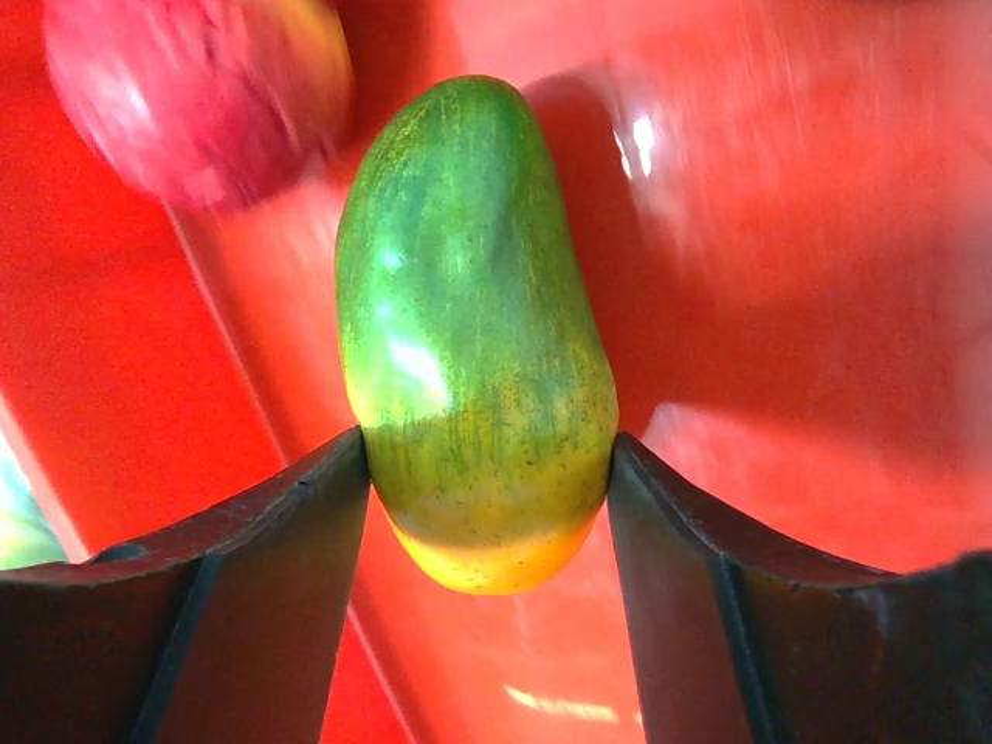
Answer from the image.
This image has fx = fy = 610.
Q1. Is the yellow-green fruit less than 6 cm from the gripper's fingertips?
(1) No
(2) Yes
A1. 2

